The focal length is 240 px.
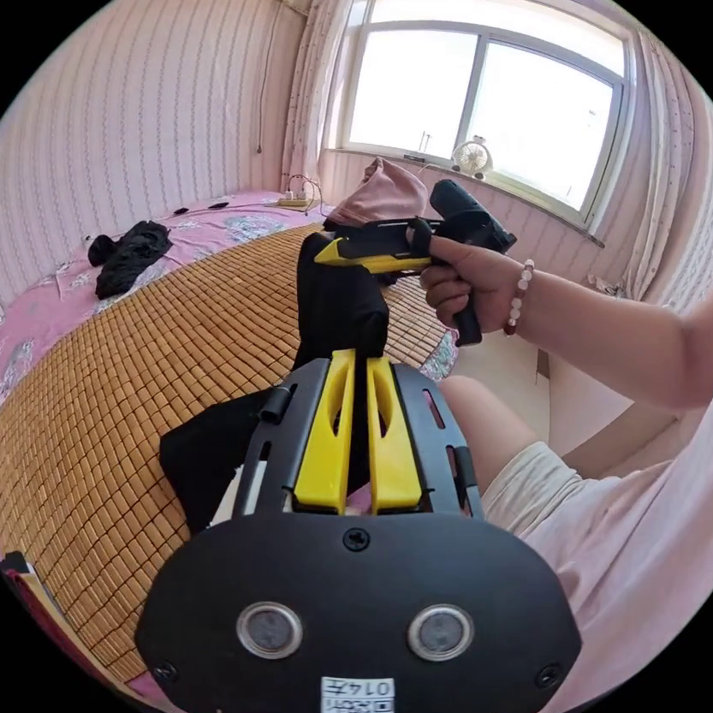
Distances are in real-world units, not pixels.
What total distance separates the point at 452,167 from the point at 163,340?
5.886 feet

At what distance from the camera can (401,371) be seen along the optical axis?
0.106 metres

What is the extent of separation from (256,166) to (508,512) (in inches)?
97.05

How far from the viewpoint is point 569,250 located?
105.5 centimetres

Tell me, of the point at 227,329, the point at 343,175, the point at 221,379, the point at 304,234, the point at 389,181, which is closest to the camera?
the point at 221,379

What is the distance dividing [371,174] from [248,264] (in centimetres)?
49.8

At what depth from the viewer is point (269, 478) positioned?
0.064 meters

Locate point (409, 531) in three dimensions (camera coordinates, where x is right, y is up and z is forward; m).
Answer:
(0.012, -0.042, 0.048)

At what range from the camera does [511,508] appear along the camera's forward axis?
8.82 inches

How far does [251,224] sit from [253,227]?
48mm

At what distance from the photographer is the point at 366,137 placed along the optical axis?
1497 millimetres

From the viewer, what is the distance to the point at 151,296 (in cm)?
55.9

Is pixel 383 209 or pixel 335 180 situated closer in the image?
pixel 383 209

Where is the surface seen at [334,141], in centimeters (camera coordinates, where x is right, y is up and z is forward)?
(-21.0, 181.7, 155.2)

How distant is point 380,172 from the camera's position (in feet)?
2.012

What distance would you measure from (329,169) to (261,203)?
82.0 cm

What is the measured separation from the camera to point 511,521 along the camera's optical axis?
211 mm

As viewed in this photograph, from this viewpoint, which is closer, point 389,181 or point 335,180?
point 389,181

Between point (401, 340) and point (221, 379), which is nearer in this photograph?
point (221, 379)

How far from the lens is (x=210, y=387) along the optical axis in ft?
1.300

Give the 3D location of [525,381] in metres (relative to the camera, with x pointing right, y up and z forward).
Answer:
(0.950, -0.145, 1.156)

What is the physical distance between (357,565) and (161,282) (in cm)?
89.7

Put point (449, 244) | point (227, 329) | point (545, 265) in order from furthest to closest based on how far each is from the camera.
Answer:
point (545, 265), point (227, 329), point (449, 244)
